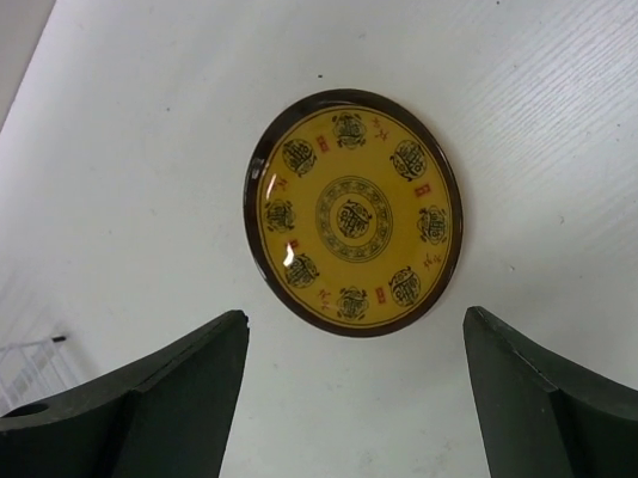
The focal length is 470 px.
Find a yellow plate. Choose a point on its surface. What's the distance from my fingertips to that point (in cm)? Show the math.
Where the fingertips would meet: pixel (354, 319), depth ≈ 14.9 cm
Yellow plate: pixel (354, 206), depth ≈ 29.3 cm
Ahead = object depth - fingertip depth = 29.3 - 14.9 = 14.4 cm
Right of the fingertips ≈ -0.6 cm
Down from the fingertips ≈ -5.1 cm
Straight-line distance = √(ahead² + right² + down²) = √(14.4² + (-0.6)² + (-5.1)²) = 15.3 cm
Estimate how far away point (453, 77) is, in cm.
25.6
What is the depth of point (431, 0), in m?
0.253
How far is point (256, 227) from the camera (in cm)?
31.8
